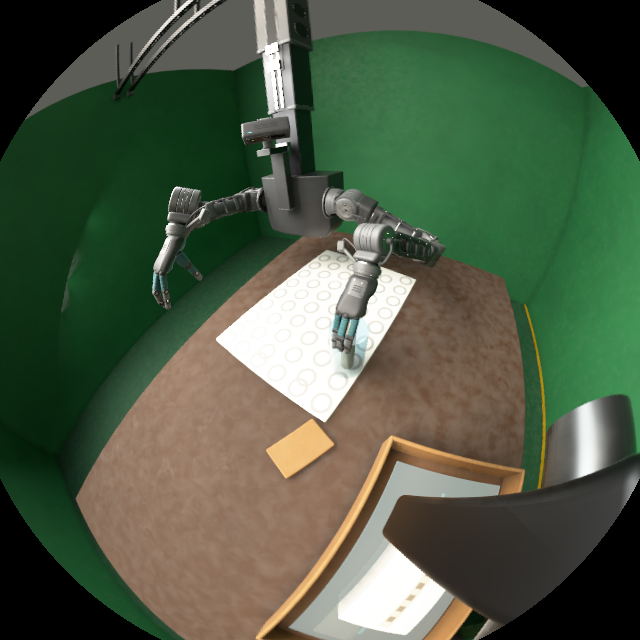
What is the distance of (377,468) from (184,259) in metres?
0.64

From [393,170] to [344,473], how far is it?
7.578 ft

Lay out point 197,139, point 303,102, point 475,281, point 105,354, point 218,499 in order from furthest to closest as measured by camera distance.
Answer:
point 197,139 → point 105,354 → point 475,281 → point 303,102 → point 218,499

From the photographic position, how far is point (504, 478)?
0.32 m

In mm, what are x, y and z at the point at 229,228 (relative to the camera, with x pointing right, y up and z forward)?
(-1202, 1215, 2510)

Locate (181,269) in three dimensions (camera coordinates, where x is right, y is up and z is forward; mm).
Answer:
(-1595, 581, 2079)

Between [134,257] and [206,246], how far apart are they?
3.108 ft

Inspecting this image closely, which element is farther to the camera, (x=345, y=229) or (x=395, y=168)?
(x=345, y=229)

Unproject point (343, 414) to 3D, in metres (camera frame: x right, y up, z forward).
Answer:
(0.066, -0.264, 0.559)

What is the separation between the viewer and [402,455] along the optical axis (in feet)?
1.47

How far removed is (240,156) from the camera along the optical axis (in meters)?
2.12

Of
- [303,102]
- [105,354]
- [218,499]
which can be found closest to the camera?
[218,499]

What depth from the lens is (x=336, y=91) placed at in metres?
1.24

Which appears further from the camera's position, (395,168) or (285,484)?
(395,168)

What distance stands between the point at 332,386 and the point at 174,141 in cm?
262.4

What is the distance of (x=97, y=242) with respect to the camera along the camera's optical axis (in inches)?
42.34

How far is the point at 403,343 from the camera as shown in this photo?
709 mm

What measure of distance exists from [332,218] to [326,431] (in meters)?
0.76

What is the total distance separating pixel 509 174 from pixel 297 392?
7.777 ft

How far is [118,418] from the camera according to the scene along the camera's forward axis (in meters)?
1.15

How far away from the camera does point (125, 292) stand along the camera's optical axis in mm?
1509

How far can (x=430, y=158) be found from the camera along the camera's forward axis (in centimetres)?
140.1

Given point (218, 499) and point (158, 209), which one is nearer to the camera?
point (218, 499)
